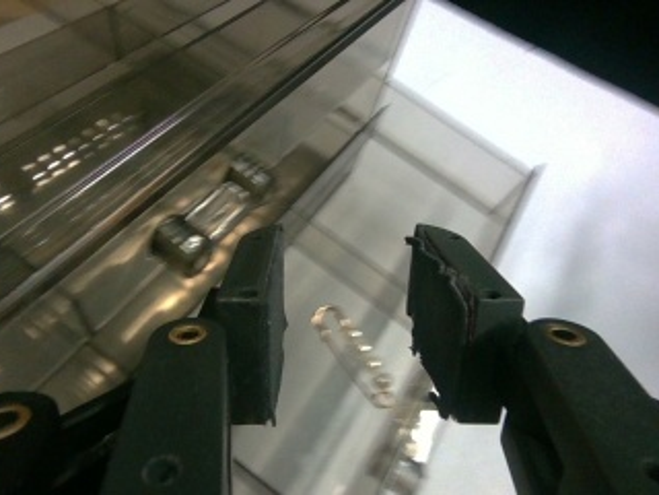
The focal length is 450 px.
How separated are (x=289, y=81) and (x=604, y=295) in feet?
0.67

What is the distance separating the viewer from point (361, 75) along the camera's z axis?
0.494 ft

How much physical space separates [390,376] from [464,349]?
0.366 ft

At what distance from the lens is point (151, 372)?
61 mm

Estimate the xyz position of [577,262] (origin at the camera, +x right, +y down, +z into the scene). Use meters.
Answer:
(0.130, 0.008, 0.240)

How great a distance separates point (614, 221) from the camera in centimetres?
26.4

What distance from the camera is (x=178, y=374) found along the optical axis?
0.06 m

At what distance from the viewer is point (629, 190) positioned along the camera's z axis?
28.3 cm

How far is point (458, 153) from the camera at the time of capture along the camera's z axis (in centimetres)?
26.7

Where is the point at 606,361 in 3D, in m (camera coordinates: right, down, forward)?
(0.039, 0.016, 0.065)

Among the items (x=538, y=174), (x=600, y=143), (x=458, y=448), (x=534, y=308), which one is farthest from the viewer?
(x=600, y=143)

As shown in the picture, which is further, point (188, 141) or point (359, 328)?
point (359, 328)

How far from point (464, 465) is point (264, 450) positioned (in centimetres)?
7.6

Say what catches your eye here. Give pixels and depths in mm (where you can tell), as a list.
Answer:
- small round metal knob (182,246): 94 mm
- small metal clip (355,343)

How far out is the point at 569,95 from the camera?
0.33 m

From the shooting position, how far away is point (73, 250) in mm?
73

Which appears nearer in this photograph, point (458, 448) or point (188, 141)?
point (188, 141)

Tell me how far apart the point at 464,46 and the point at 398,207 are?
0.17 meters
